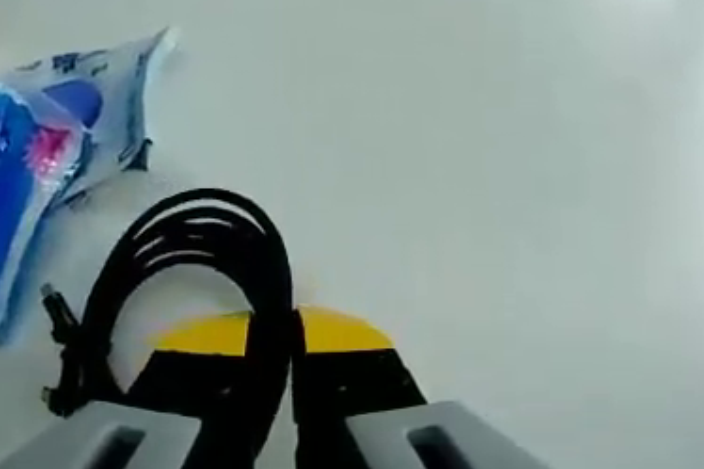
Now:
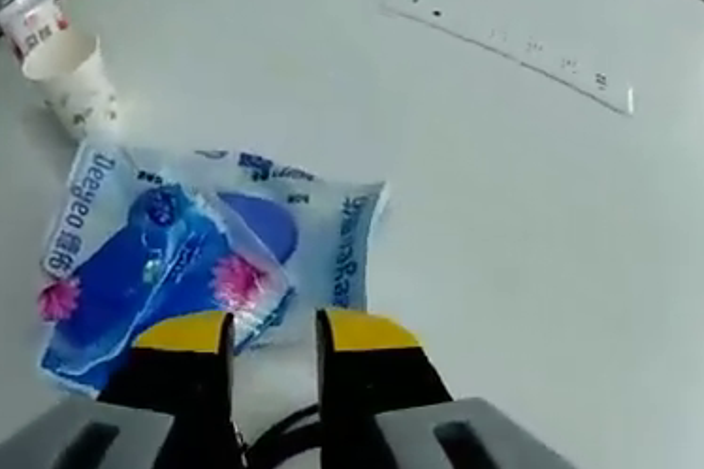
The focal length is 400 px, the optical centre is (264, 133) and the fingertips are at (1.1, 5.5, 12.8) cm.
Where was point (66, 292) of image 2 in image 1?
out of view
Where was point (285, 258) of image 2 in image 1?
[93, 121]
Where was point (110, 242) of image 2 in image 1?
out of view
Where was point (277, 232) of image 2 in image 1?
[84, 101]
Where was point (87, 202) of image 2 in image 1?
out of view
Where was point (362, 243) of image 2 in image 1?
[143, 75]
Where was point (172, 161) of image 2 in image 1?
out of view
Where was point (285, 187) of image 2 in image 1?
[88, 66]
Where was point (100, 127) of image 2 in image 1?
out of view
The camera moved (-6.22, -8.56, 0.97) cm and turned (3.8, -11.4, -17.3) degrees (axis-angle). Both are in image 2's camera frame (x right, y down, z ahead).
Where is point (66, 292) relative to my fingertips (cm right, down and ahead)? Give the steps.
In image 1: out of view, so can't triangulate
Depth by eye ≈ 21.0 cm
Right of the camera ≈ -12.2 cm
Down from the camera ≈ 9.9 cm
From the fingertips = (right, down, depth) - fingertips = (-12.2, 9.9, 21.0) - (1.1, 5.5, 12.8) = (-13.3, 4.4, 8.2) cm
Would closing now pinch that exact spot? no
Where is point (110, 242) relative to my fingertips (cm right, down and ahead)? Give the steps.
In image 1: out of view, so can't triangulate
Depth by eye ≈ 23.0 cm
Right of the camera ≈ -9.6 cm
Down from the camera ≈ 6.8 cm
From the fingertips = (right, down, depth) - fingertips = (-9.6, 6.8, 23.0) - (1.1, 5.5, 12.8) = (-10.7, 1.3, 10.2) cm
Would closing now pinch that exact spot? no
